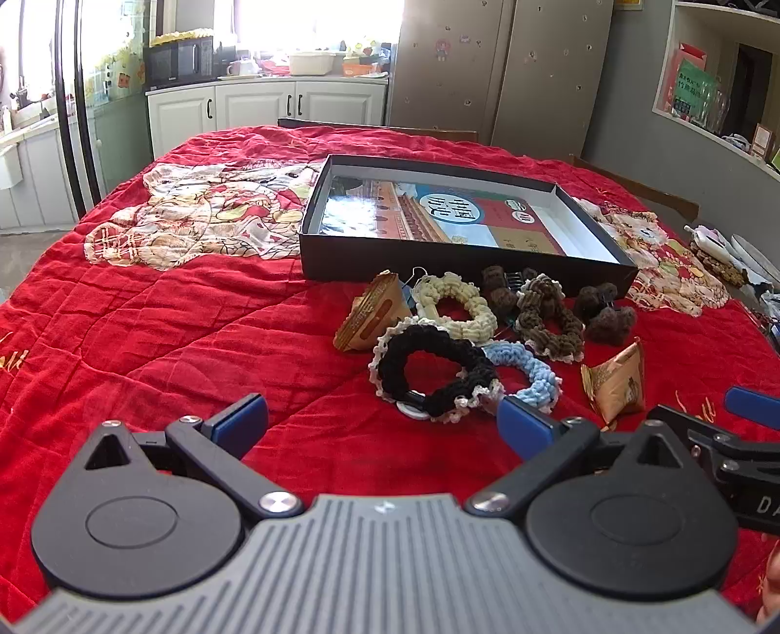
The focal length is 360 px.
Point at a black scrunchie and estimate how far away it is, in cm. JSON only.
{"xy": [432, 340], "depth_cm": 20.4}
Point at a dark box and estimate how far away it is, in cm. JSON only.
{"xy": [442, 214], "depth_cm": 39.8}
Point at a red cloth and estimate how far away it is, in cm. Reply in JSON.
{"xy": [145, 346], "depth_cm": 21.6}
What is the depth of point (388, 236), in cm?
34.6
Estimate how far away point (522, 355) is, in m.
0.232
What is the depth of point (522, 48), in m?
1.133
